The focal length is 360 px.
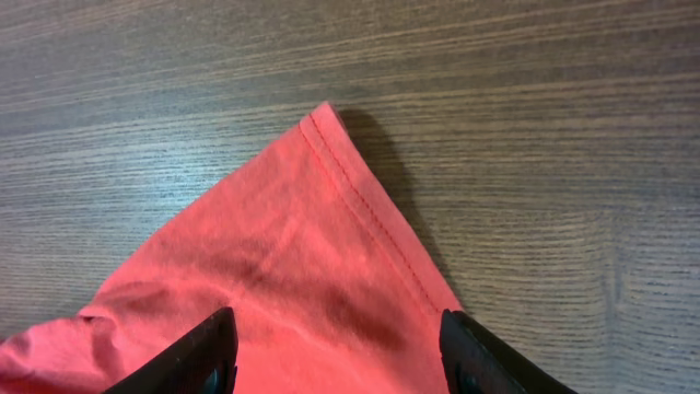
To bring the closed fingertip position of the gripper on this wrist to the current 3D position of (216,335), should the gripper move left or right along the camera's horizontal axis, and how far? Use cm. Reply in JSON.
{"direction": "left", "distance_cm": 2.9}

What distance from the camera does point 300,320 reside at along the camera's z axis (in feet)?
0.436

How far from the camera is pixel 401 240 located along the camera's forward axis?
12.8cm

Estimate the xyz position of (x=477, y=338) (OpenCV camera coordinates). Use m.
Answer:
(0.027, 0.030, 0.074)

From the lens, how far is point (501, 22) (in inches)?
5.14

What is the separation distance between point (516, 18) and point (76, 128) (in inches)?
8.48

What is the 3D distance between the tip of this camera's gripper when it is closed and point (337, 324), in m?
0.039

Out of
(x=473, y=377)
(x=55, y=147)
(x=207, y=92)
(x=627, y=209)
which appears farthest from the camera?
(x=55, y=147)

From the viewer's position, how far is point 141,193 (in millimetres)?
171

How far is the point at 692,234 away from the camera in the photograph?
0.364 ft

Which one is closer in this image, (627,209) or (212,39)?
(627,209)

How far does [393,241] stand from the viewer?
0.128m

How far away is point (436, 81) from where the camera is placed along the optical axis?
0.136 metres

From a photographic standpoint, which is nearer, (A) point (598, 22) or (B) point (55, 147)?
(A) point (598, 22)

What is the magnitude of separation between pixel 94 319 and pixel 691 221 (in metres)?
0.232

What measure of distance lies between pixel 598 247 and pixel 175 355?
128mm

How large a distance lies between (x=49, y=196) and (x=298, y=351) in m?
0.160

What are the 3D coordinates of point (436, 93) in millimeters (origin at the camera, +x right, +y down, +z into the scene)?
(34, -39, 135)

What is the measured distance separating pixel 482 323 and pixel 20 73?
27.1 cm

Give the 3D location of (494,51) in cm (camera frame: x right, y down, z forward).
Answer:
(5.5, -5.3, 13.1)

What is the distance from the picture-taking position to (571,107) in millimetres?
122

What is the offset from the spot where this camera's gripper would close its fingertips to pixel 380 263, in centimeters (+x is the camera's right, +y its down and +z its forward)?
(1.2, -1.0, 3.6)

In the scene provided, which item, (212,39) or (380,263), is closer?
(380,263)

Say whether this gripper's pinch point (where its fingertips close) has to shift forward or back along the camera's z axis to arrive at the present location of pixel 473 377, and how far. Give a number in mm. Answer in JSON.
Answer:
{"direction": "back", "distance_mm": 20}

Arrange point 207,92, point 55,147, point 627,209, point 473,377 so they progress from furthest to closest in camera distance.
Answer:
point 55,147
point 207,92
point 627,209
point 473,377

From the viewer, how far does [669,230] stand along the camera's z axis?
4.42 inches

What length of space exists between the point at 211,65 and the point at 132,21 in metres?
0.056
